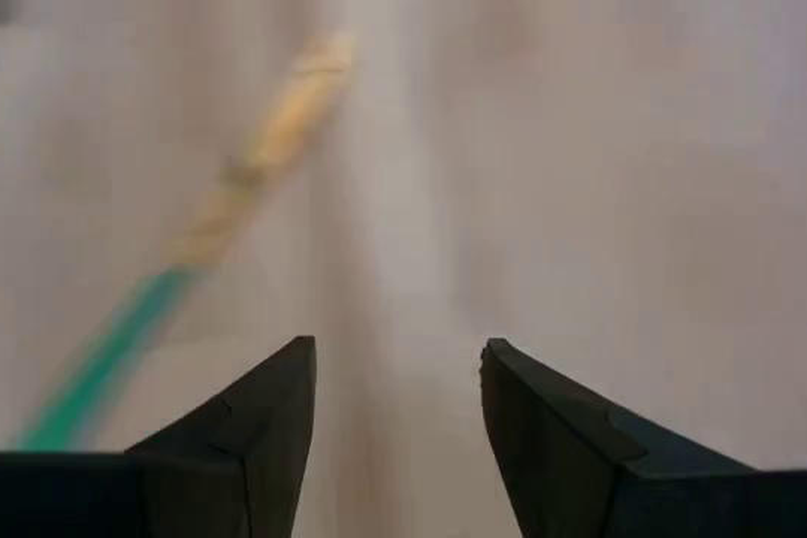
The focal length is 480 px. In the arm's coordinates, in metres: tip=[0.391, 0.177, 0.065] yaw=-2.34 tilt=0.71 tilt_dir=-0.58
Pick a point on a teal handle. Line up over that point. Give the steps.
Teal handle: at (73, 405)
Spot straight below the gripper: (414, 385)
Error right in the image ≈ -0.130 m
Error up in the image ≈ -0.008 m
Image right, in the arm's axes = (cos(yaw), sin(yaw)) = (cos(-2.34), sin(-2.34)) = (-0.696, -0.718)
Image up, in the arm's axes = (-sin(yaw), cos(yaw)) = (0.718, -0.696)
Move = error right × image right + error up × image up = -0.130 × (-0.696, -0.718) + (-0.008) × (0.718, -0.696) = (0.085, 0.099) m
Target = tip + move = (0.391, 0.177) + (0.085, 0.099) = (0.476, 0.276) m
Distance to move = √(0.085² + 0.099²) = 0.130 m
Lined up already (within 0.02 m)? 0.130 ≥ 0.02, so no
